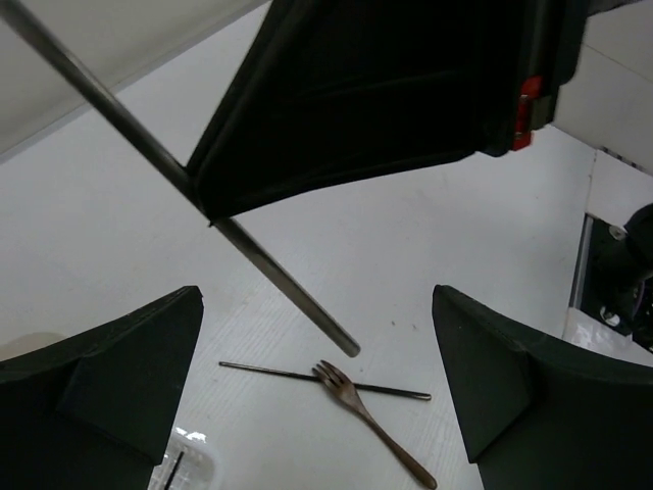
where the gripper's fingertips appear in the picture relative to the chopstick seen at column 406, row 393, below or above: above
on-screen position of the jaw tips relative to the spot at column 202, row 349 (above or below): above
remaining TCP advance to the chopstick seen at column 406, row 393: 6.9 cm
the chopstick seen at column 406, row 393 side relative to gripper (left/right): right
